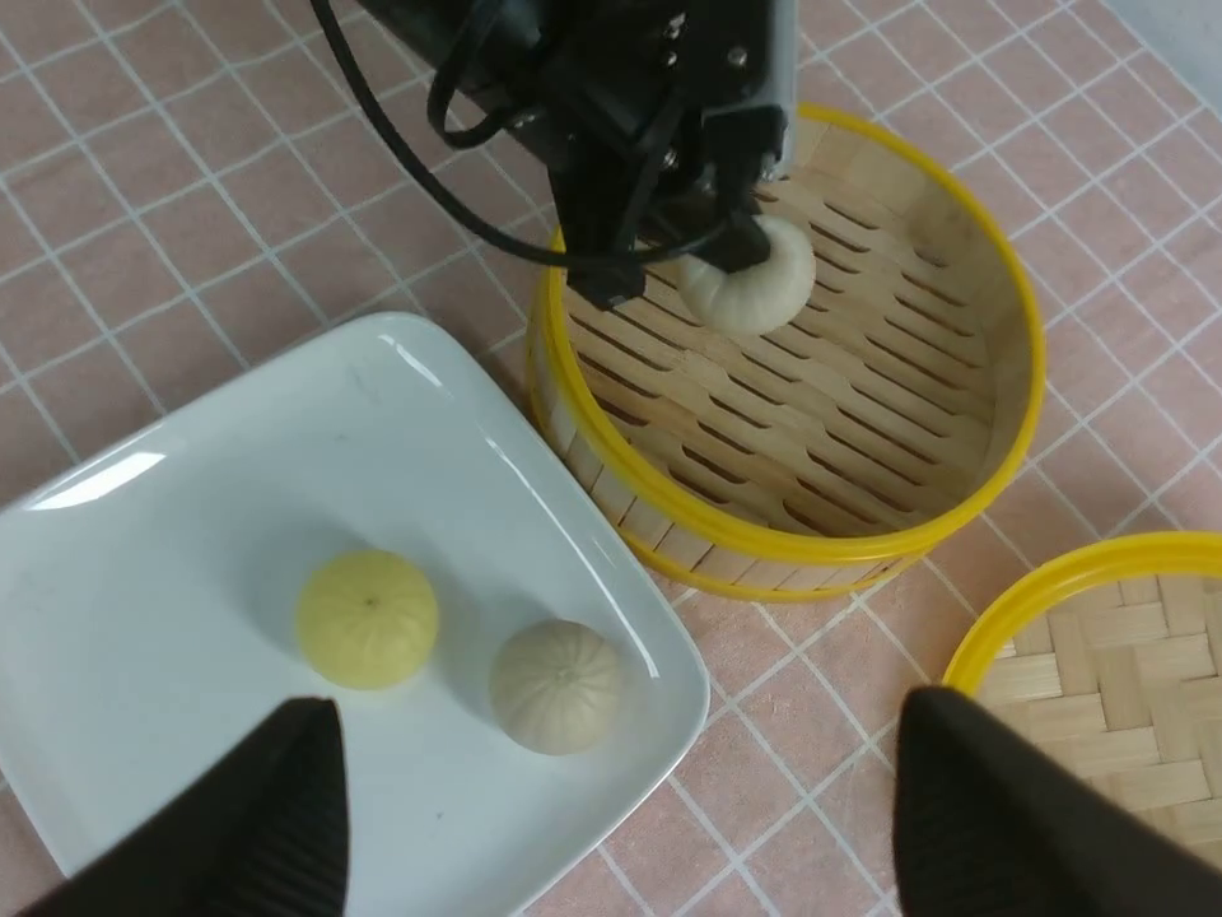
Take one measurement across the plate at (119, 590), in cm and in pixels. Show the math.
Actual span ≈ 24.5 cm
Opposite edges: (41, 835), (602, 515)
Apparent span = √((602 − 41)² + (835 − 515)²) = 646 px
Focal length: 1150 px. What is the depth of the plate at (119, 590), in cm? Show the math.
Depth = focal length × actual span / apparent span = 1150 × 24.5 / 646 = 43.6 cm
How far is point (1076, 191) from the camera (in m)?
0.64
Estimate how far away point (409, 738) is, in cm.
45.8
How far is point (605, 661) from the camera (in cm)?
44.9
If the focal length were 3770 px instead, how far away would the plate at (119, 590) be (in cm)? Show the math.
Depth = focal length × actual span / apparent span = 3770 × 24.5 / 646 = 143.0 cm
